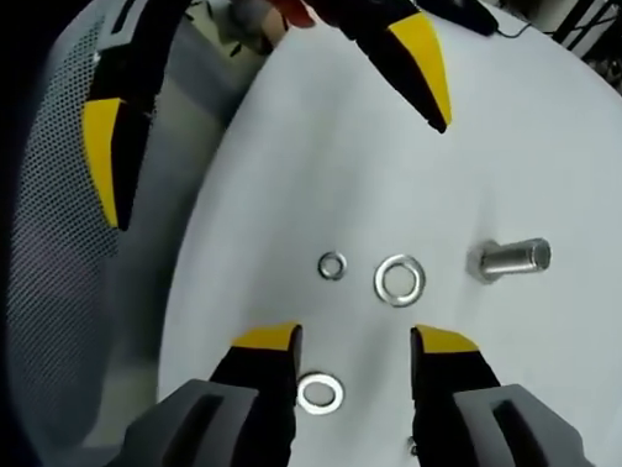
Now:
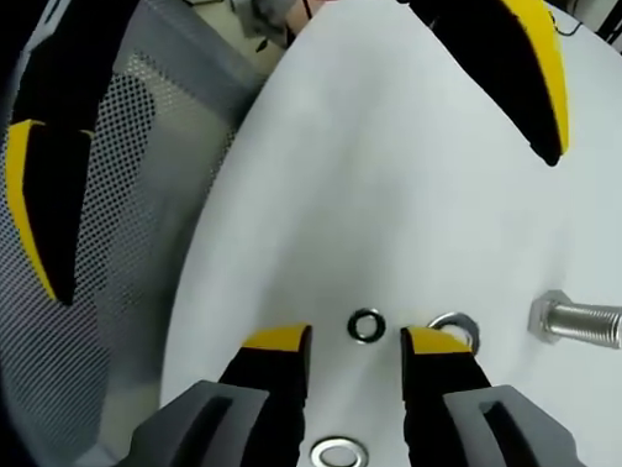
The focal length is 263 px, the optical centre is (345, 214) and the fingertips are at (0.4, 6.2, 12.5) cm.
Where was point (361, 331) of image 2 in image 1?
[327, 269]
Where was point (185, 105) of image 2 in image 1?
[181, 100]
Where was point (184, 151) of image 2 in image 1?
[180, 140]
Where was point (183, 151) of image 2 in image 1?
[180, 141]
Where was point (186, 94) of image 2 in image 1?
[181, 90]
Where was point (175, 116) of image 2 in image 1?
[173, 109]
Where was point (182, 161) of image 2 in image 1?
[179, 150]
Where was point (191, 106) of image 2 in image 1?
[185, 101]
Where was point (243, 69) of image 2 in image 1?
[228, 73]
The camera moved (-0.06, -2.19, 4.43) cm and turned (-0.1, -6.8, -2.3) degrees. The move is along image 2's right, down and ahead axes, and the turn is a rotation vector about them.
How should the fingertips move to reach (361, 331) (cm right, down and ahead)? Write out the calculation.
Match in image 1: (327, 269)
Lens distortion: too large to triangulate
Estimated depth ≈ 12.4 cm
Right of the camera ≈ 0.8 cm
Down from the camera ≈ 6.0 cm
Offset = (right, down, depth) - fingertips = (0.8, 6.0, 12.4) - (0.4, 6.2, 12.5) = (0.4, -0.2, -0.1) cm
Between the fingers? yes
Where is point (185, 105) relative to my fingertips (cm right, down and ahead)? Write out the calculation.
Match in image 1: (181, 100)
Lens distortion: too large to triangulate
Estimated depth ≈ 13.9 cm
Right of the camera ≈ -10.5 cm
Down from the camera ≈ -7.2 cm
Offset = (right, down, depth) - fingertips = (-10.5, -7.2, 13.9) - (0.4, 6.2, 12.5) = (-10.9, -13.4, 1.4) cm
Between the fingers? no
